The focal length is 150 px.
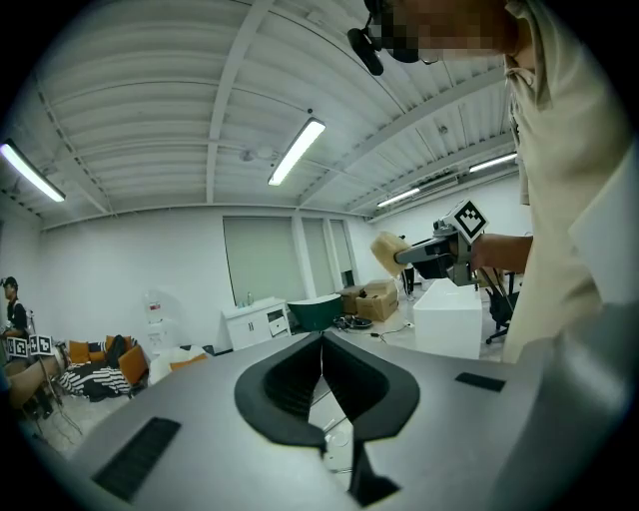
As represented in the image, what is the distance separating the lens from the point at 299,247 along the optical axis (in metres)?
3.600

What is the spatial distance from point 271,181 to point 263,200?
107.8 centimetres

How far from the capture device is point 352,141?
1917mm

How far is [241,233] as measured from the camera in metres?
2.908

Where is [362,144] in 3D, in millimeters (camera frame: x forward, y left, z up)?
(1972, -666, 1762)

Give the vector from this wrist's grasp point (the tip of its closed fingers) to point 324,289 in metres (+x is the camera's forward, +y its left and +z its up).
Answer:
(3.836, -0.125, -0.812)

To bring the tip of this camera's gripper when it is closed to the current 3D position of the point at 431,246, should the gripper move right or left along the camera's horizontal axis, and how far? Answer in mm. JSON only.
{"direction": "right", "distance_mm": 202}

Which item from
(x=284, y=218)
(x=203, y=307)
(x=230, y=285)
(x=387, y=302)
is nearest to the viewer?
(x=203, y=307)

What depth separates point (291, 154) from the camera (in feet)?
5.122

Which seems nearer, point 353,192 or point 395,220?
point 353,192

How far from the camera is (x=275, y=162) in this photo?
2.098 meters

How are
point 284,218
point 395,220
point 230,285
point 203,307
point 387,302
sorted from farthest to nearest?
point 395,220 > point 284,218 > point 387,302 > point 230,285 > point 203,307

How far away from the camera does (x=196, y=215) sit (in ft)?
7.618

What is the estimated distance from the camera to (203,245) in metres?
2.349

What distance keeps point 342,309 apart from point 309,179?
3054 mm

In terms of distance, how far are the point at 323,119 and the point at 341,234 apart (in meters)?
3.473

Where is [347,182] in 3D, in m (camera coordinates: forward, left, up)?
(3.200, -0.638, 1.723)

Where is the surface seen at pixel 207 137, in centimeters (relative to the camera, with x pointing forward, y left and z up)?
(125.2, 133.8, 143.2)

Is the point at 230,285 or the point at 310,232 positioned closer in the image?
the point at 230,285

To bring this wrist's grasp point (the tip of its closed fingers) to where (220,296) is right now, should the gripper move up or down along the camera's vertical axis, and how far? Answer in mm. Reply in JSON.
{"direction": "down", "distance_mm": 657}

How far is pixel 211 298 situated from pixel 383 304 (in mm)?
3205

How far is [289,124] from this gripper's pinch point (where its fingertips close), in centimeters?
216.4

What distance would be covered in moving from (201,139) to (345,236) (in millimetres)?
4301

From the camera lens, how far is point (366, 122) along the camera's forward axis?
156.6cm

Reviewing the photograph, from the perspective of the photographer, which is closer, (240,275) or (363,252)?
(240,275)

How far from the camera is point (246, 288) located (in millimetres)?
2769

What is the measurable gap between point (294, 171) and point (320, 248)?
2.168 m
